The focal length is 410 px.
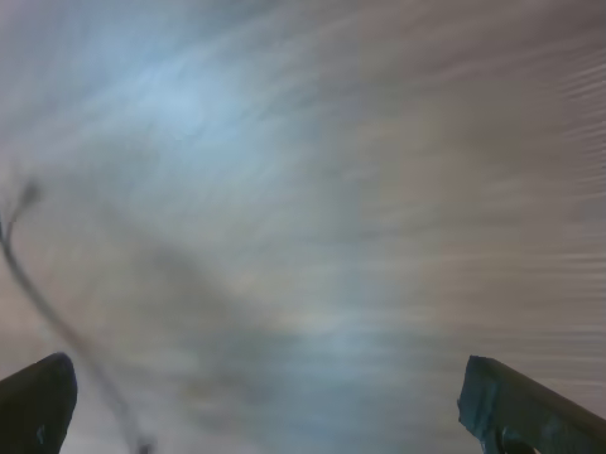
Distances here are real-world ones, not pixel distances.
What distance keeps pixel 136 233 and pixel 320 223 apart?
0.119 meters

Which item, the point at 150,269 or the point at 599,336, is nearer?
the point at 599,336

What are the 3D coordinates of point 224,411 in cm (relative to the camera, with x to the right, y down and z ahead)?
(-5.5, 12.9, 28.2)

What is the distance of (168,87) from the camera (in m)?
0.187

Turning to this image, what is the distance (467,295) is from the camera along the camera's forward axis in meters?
0.175

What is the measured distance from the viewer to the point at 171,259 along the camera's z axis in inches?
9.32

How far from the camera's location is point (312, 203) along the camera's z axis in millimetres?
185

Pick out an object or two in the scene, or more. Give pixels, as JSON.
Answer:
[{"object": "thin cord", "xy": [20, 276]}]

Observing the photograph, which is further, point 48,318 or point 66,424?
point 48,318

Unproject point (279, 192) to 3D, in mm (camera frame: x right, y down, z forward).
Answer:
(-11, -16, 189)

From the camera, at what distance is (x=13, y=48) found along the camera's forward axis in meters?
0.215

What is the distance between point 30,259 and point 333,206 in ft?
0.832

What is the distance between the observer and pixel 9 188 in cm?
27.2

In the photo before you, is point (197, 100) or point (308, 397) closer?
point (197, 100)

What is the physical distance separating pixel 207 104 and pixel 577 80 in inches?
5.45

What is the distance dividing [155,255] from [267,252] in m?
0.078

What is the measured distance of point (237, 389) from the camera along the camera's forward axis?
265mm

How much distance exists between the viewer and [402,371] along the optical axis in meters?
0.206
